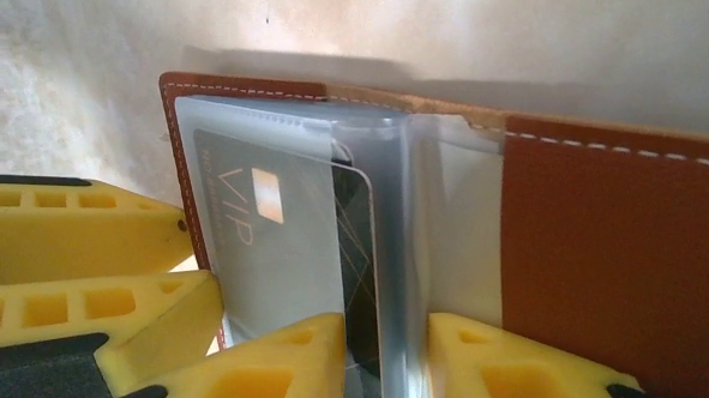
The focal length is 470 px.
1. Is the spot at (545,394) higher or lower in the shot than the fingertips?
lower
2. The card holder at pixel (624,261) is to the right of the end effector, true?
yep
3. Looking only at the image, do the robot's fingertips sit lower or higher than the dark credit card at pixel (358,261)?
lower
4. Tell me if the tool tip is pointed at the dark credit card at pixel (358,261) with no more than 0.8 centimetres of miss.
nope
